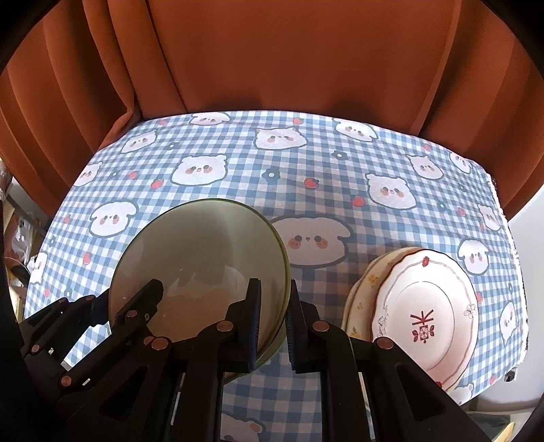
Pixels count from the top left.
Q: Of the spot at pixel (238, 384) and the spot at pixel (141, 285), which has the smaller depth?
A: spot at pixel (141, 285)
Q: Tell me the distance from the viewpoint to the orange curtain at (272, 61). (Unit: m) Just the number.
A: 0.320
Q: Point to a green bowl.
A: (204, 258)
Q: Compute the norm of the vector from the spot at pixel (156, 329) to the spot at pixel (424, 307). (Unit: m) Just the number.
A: 0.280
